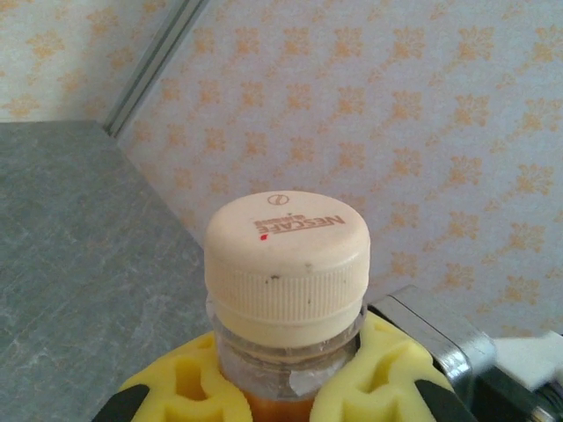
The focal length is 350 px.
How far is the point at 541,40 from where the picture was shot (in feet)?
1.57

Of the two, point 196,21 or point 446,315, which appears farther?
point 196,21

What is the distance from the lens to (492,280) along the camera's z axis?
22.96 inches

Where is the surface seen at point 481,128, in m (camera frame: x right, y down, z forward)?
(0.317, -0.129, 0.532)

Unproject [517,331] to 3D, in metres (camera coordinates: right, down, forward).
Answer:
(0.416, 0.206, 0.593)

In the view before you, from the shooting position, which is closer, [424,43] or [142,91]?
[424,43]

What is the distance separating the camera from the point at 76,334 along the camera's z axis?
0.45 meters

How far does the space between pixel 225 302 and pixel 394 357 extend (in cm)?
3.6

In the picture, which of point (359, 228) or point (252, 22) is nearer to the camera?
point (359, 228)

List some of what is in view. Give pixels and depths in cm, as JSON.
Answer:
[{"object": "cream cap", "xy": [286, 255], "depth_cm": 6.1}]

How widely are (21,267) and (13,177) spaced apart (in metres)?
0.16

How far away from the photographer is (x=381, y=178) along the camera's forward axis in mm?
608

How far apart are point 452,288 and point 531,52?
0.39 m

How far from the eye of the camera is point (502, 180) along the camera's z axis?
539 mm

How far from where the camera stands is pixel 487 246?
57.2cm

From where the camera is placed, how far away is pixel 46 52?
1.746 feet

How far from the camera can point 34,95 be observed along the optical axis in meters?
0.58

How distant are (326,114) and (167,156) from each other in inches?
14.54
